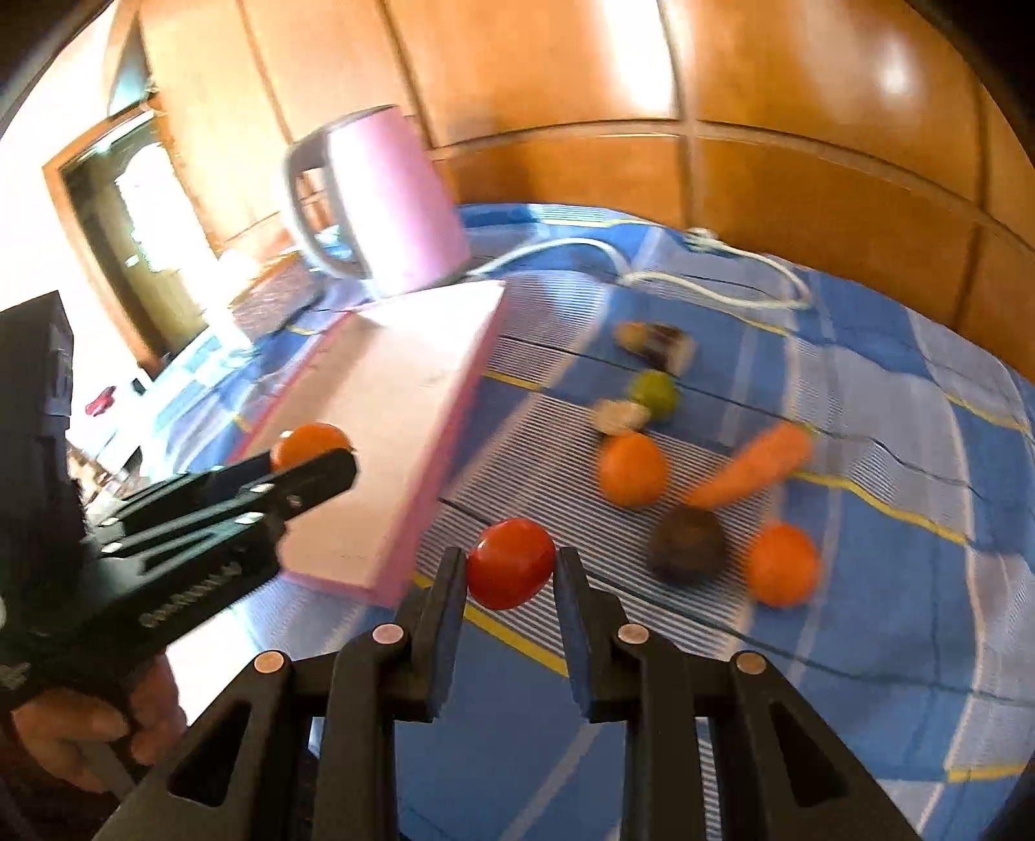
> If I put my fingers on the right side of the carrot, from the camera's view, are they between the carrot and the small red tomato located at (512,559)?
no
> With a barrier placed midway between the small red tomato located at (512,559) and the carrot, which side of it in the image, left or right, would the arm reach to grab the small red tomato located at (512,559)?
left
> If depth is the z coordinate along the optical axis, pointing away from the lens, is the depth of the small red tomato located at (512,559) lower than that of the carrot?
yes
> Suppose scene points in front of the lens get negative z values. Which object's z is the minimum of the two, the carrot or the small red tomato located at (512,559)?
the carrot
